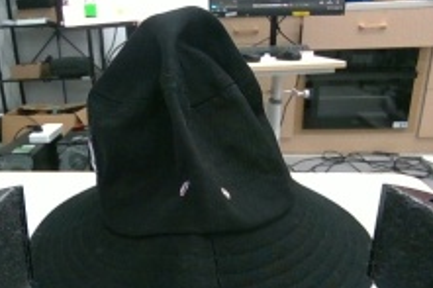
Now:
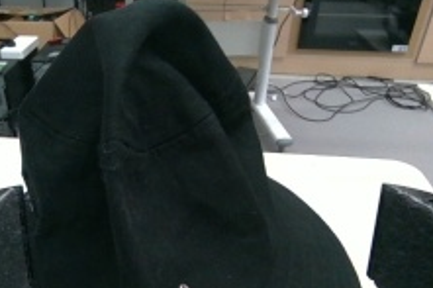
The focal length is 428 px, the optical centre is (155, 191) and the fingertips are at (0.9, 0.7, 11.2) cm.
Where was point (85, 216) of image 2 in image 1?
[144, 155]
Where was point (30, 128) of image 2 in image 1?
[96, 105]
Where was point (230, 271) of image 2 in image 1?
[258, 194]
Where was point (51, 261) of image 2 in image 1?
[117, 197]
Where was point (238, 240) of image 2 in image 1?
[261, 176]
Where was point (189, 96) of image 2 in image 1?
[217, 71]
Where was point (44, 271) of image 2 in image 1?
[107, 208]
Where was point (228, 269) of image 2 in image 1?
[256, 192]
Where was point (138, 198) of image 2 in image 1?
[190, 128]
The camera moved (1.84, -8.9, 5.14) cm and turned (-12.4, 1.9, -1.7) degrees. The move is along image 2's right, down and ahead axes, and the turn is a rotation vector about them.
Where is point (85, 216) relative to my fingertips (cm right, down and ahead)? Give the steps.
Same point in image 1: (144, 155)
Lens distortion: small
Without the rotation = (144, 155) rotated by (12.4, -1.9, 1.7) degrees = (131, 58)
Parallax in y = 58 - 216 = -158 px
Pixels from centre = 58 - 191 = -133 px
Depth = (focal length * move down - pixels from centre * move ahead) / parallax = (428 * (-8.9) - (-133) * 5.14) / (-158) = (-3809.2 - (-683.62)) / (-158) = -3125.58 / (-158) = 19.8 cm
Right of the camera = (x - centre x) * depth / focal length = (85 - 155) * 19.8 / 428 = -3.2 cm
Down from the camera = (y - centre y) * depth / focal length = (216 - 191) * 19.8 / 428 = 1.2 cm
Offset = (right, down, depth) - fingertips = (-3.2, 1.2, 19.8) - (0.9, 0.7, 11.2) = (-4.1, 0.5, 8.6) cm
Between the fingers? no
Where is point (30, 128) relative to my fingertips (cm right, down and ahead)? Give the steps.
Same point in image 1: (96, 105)
Lens distortion: small
Without the rotation = (96, 105) rotated by (12.4, -1.9, 1.7) degrees = (81, 0)
Parallax in y = 0 - 128 = -128 px
Pixels from centre = 0 - 191 = -191 px
Depth = (focal length * move down - pixels from centre * move ahead) / parallax = (428 * (-8.9) - (-191) * 5.14) / (-128) = (-3809.2 - (-981.74)) / (-128) = -2827.46 / (-128) = 22.1 cm
Right of the camera = (x - centre x) * depth / focal length = (30 - 155) * 22.1 / 428 = -6.5 cm
Down from the camera = (y - centre y) * depth / focal length = (128 - 191) * 22.1 / 428 = -3.3 cm
Offset = (right, down, depth) - fingertips = (-6.5, -3.3, 22.1) - (0.9, 0.7, 11.2) = (-7.4, -4.0, 10.9) cm
Between the fingers? no
